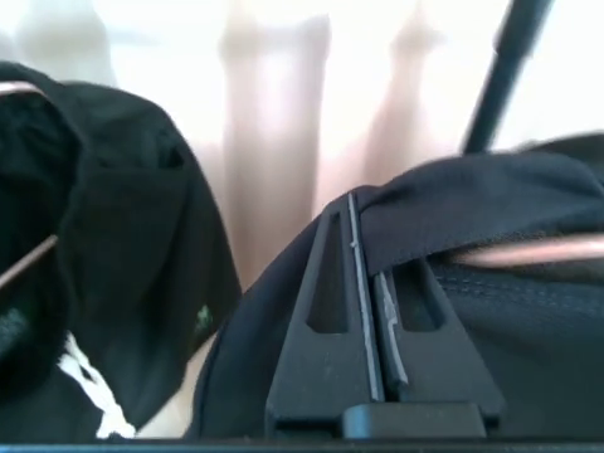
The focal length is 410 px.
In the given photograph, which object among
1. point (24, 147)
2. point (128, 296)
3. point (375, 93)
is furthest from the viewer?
point (375, 93)

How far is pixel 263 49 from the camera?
0.52m

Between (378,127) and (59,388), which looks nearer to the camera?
(59,388)

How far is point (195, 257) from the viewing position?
17.81 inches

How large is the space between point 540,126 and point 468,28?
0.22m

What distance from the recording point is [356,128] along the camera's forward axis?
589mm

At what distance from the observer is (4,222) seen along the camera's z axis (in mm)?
306

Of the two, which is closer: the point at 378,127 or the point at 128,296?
the point at 128,296

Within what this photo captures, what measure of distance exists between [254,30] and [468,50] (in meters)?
0.30

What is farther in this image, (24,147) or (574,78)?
(574,78)

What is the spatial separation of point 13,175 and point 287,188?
0.39 metres

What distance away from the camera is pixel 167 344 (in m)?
0.45

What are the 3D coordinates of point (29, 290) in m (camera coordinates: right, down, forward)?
(-0.204, 0.048, 0.316)

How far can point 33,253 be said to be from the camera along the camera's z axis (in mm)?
325

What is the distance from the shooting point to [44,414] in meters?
0.31

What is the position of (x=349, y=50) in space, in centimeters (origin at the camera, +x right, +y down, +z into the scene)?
(6.3, -23.2, 53.2)

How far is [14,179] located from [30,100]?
59 mm

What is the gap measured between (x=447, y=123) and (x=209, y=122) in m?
0.36

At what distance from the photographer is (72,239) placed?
0.981ft

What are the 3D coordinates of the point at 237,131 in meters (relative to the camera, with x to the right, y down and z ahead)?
(-0.089, -0.132, 0.570)

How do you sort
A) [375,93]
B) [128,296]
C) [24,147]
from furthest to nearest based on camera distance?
1. [375,93]
2. [128,296]
3. [24,147]

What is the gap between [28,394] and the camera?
293mm

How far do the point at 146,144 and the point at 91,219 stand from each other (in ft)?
0.28
